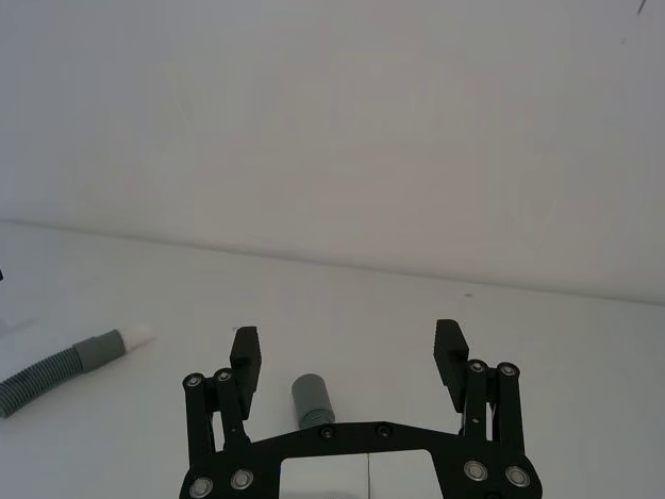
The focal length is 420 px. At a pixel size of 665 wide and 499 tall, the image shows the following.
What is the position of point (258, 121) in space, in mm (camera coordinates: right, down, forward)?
(-90, -154, 504)

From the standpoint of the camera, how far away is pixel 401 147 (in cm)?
49.4

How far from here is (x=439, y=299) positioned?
0.51 meters

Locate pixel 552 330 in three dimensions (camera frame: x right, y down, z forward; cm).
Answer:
(25.4, 9.3, 47.8)

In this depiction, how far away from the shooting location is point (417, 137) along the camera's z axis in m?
0.49

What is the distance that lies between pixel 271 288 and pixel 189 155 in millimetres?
205

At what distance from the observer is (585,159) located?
0.47m

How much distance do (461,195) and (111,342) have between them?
416 millimetres

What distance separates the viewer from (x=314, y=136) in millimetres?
503

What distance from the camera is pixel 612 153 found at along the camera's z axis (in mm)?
468

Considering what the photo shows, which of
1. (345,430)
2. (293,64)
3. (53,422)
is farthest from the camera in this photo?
(293,64)

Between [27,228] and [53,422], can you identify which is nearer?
[53,422]

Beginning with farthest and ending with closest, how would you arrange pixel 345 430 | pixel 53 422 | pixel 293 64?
pixel 293 64 > pixel 53 422 > pixel 345 430

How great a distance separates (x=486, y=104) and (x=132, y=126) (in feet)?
1.41

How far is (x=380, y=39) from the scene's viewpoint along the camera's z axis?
439 millimetres

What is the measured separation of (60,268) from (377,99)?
1.448 ft

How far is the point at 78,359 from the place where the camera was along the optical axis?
1.210 ft

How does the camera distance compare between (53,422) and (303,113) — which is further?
(303,113)

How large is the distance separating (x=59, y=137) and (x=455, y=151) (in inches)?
20.23

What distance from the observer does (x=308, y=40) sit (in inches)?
17.69

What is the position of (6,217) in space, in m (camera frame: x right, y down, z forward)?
(-0.493, -0.048, 0.626)

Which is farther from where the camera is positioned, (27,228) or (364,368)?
(27,228)

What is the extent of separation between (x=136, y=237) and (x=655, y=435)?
0.64 metres
